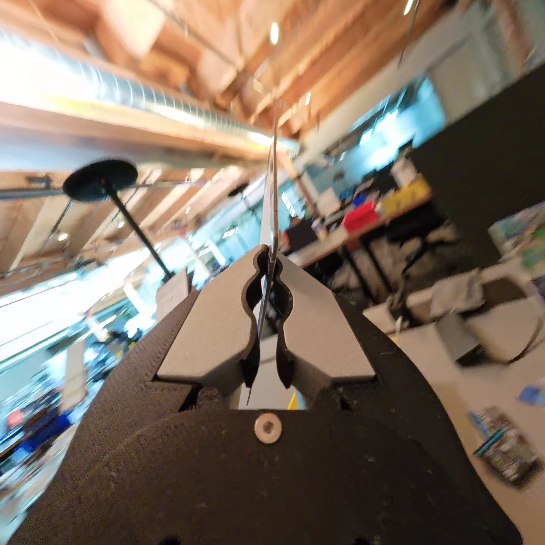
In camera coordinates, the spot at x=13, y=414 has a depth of 359.7 cm.
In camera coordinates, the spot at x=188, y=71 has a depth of 301.9 cm.
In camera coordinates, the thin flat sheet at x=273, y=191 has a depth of 12.3 cm.
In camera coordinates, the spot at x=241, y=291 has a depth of 9.6 cm.
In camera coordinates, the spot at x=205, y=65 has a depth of 295.0 cm.
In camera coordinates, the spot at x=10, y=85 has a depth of 151.8 cm.
